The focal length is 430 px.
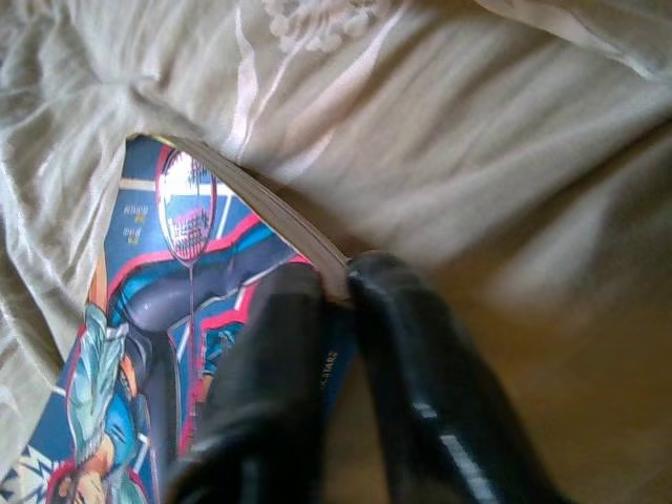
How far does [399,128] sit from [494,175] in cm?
3.5

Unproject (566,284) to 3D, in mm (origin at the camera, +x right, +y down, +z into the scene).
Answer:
(58, 9, 101)

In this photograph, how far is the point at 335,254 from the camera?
4.94 inches

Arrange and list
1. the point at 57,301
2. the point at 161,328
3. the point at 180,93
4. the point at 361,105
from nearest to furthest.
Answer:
1. the point at 361,105
2. the point at 161,328
3. the point at 180,93
4. the point at 57,301

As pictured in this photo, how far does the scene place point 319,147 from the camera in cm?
14.7

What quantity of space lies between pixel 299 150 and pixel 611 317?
108 millimetres

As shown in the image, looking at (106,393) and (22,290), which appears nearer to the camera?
(106,393)

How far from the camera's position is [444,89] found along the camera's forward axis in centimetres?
12.4

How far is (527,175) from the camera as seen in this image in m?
0.11

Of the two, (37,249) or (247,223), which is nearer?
(247,223)

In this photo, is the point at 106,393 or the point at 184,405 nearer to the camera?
the point at 184,405

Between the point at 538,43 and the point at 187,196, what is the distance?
0.428ft

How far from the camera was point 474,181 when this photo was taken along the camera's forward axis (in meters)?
0.11

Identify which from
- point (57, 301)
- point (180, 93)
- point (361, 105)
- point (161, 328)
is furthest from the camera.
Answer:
point (57, 301)

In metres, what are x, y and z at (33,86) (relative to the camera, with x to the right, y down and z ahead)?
(-0.213, -0.116, 0.298)

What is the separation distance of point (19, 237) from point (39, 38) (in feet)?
0.51

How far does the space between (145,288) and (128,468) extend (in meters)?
0.08

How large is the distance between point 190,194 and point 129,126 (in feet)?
0.29

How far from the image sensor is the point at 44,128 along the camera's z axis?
0.28m

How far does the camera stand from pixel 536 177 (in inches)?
4.13

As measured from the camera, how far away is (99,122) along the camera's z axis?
24.6cm

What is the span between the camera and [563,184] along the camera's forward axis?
4.02 inches

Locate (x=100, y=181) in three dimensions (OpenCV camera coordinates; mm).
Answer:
(-130, -38, 235)
